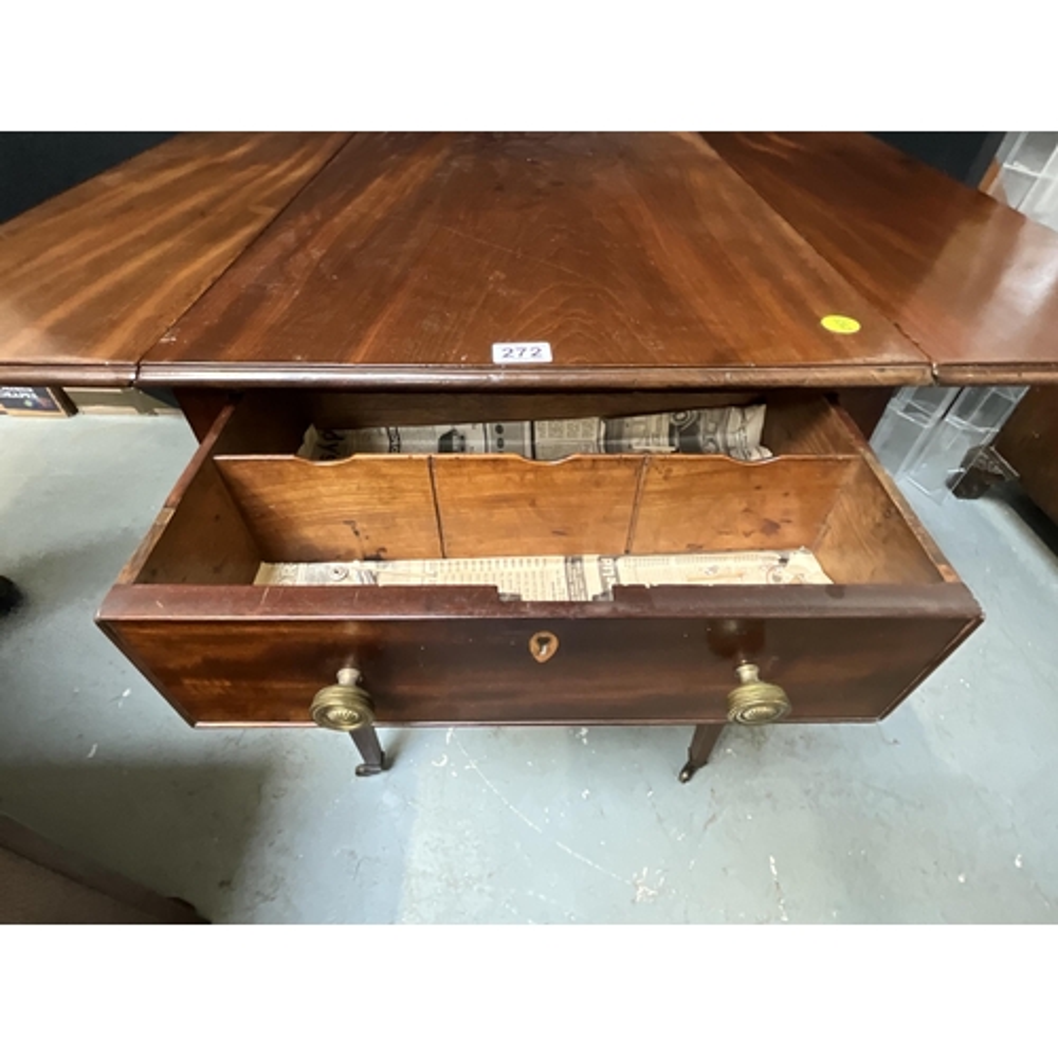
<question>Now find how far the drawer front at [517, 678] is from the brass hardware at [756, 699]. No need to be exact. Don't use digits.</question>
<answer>One hundred thirty-eight millimetres</answer>
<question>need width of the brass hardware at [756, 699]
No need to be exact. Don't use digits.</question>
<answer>Thirty-nine millimetres</answer>
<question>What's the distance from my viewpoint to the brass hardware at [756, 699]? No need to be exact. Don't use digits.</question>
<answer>Four hundred thirty-four millimetres</answer>
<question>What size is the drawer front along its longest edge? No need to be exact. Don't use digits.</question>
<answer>Four hundred eighty millimetres</answer>
